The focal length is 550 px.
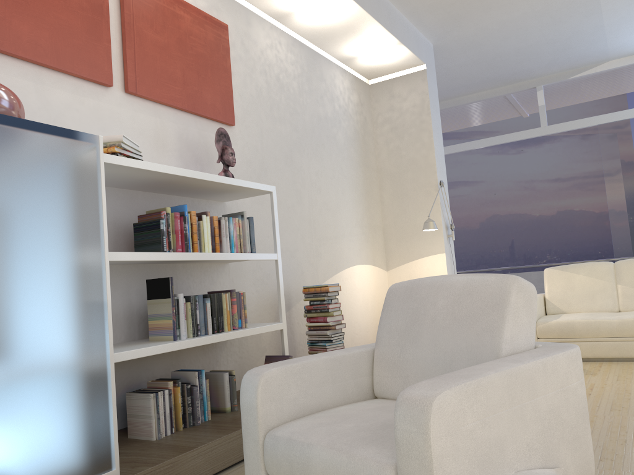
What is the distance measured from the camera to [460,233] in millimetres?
12842

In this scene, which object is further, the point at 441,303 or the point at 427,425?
the point at 441,303

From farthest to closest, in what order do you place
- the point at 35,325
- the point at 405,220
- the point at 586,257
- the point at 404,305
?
the point at 586,257, the point at 405,220, the point at 404,305, the point at 35,325

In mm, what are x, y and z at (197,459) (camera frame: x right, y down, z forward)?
(-547, 1018, 2519)

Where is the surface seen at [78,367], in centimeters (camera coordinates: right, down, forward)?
(-91, 49, 209)

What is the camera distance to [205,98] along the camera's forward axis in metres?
3.89

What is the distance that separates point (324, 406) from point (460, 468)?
81cm

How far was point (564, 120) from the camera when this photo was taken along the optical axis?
14.0 m

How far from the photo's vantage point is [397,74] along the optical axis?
6379 mm

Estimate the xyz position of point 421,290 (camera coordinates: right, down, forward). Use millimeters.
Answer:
(425, 214, 2223)

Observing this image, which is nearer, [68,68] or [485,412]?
[485,412]

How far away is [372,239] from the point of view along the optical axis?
20.1 ft

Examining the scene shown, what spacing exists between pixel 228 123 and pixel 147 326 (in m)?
1.65

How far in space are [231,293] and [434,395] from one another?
2107mm

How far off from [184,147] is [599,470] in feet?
9.71

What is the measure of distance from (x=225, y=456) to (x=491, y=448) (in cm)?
158

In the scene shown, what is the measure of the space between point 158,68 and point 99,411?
7.38 ft

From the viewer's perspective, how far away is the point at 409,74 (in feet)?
20.7

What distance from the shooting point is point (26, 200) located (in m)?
1.99

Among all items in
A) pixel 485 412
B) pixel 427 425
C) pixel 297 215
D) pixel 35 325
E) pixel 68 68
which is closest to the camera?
pixel 427 425

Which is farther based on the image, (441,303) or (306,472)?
(441,303)

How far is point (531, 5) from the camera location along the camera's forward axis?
18.9 feet

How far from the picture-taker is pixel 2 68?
267cm
